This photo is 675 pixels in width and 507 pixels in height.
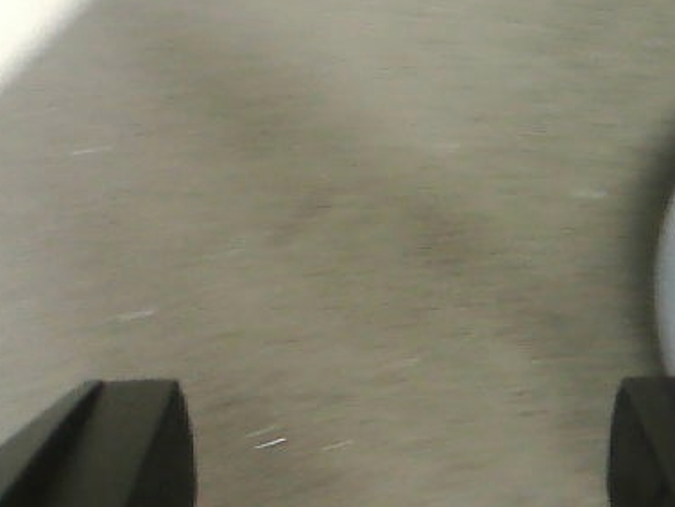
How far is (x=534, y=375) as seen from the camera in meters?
0.363

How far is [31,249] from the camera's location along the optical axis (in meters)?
0.458

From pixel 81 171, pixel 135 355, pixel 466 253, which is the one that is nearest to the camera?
pixel 466 253

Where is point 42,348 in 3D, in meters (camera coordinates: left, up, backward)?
(0.141, -0.045, -0.439)

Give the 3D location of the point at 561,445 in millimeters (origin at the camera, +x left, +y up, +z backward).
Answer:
(-89, -77, -353)

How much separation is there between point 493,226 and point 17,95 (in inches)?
10.70

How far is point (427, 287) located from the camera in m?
0.389

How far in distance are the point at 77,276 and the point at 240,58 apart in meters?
0.136

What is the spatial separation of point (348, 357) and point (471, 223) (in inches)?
3.18

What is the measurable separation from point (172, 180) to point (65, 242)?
2.45 inches

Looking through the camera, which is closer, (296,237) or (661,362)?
(661,362)

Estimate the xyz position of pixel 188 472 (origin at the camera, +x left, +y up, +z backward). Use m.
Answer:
(0.019, -0.028, -0.118)

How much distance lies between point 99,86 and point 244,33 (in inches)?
3.27

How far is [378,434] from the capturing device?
0.377 meters

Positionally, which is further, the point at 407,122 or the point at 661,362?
the point at 407,122

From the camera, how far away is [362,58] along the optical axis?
0.436m

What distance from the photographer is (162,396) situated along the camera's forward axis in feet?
0.358

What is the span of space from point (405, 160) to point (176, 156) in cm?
11.9

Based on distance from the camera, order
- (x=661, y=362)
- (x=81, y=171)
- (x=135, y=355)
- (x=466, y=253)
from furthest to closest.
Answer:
(x=81, y=171), (x=135, y=355), (x=466, y=253), (x=661, y=362)

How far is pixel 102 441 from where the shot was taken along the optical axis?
0.102m

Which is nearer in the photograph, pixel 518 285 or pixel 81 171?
pixel 518 285

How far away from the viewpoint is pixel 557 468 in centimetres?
35.1

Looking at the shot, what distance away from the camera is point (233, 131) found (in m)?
0.445
